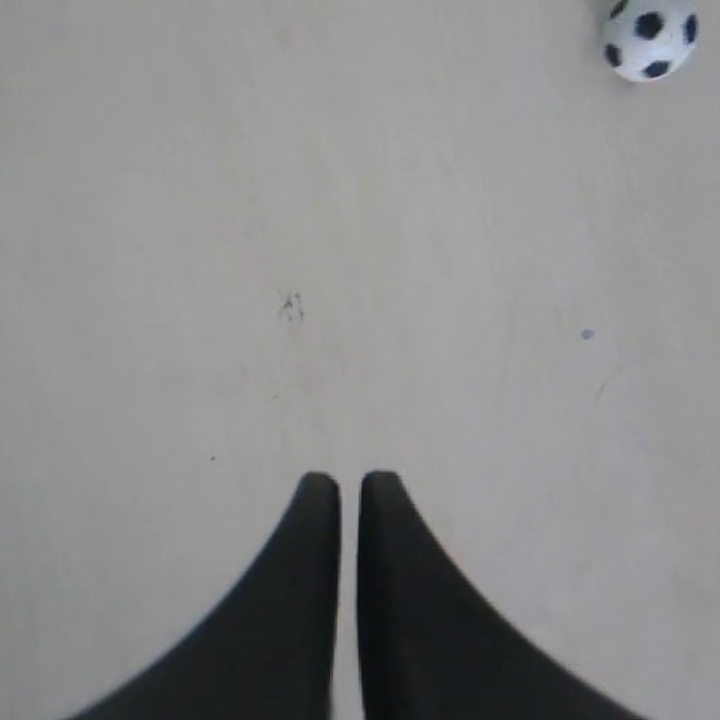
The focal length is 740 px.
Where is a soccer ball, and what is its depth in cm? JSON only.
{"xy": [651, 41], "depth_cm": 31.4}
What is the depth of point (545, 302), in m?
0.313
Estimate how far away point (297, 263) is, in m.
0.310
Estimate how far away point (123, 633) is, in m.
0.303
